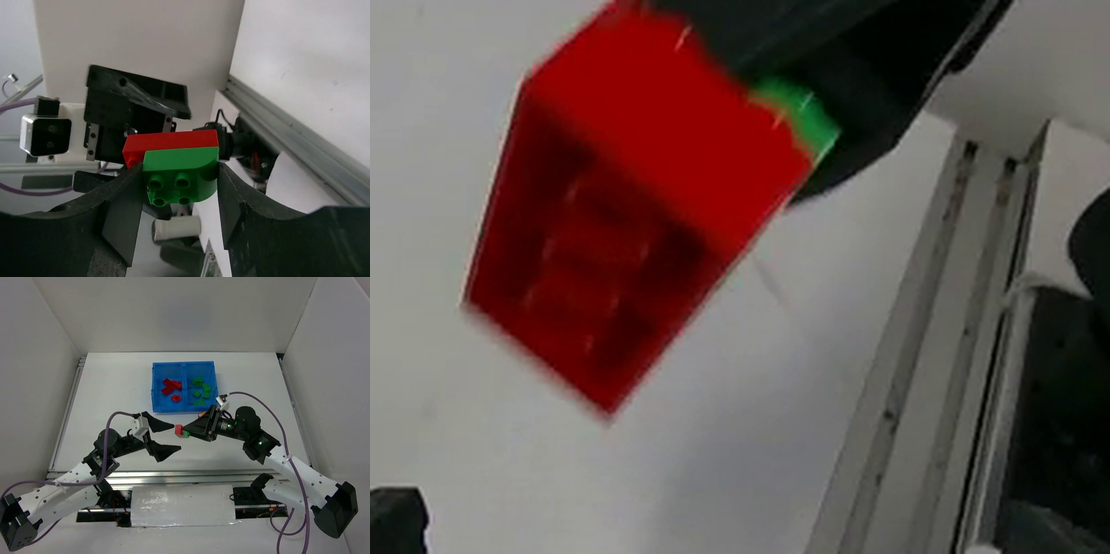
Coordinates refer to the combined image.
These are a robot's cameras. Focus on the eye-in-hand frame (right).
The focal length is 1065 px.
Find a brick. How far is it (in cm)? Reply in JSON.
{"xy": [644, 198], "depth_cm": 12.9}
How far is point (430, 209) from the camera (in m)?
0.53
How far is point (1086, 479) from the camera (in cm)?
50.8
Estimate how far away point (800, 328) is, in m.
0.55
